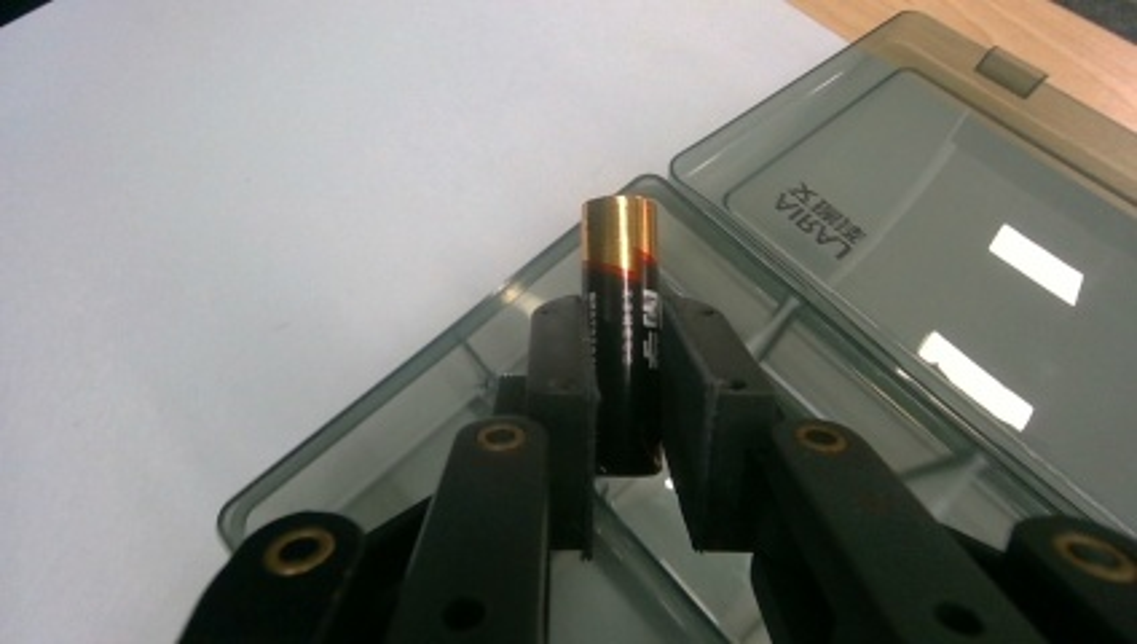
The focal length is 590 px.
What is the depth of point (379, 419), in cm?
17.1
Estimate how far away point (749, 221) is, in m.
0.179
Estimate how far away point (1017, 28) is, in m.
0.213
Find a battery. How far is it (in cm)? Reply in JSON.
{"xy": [618, 221], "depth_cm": 10.0}
